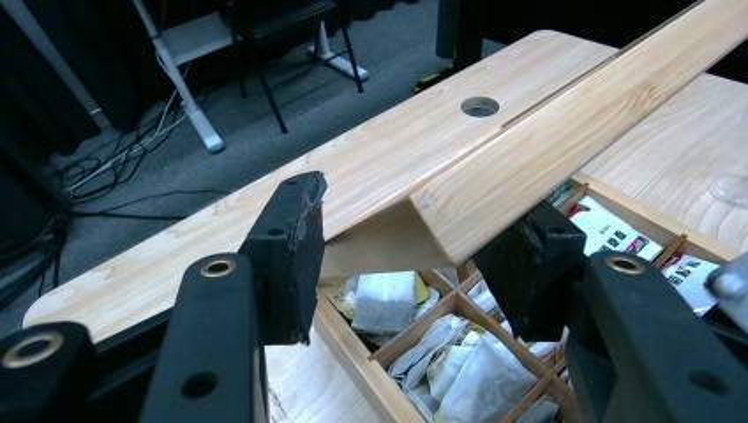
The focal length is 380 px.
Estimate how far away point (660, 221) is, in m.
0.260
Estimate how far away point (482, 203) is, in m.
0.071
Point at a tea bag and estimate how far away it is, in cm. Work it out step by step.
Pixel: (385, 296)
Edge pixels: (357, 303), (413, 303)
Span in the image = 413 - 357 = 56 px
Actual span ≈ 3.7 cm
Distance = focal length * actual span / span in the image = 380 * 3.7 / 56 = 25.1 cm
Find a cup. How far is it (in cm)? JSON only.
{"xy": [727, 180], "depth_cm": 37.2}
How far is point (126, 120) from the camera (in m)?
1.839
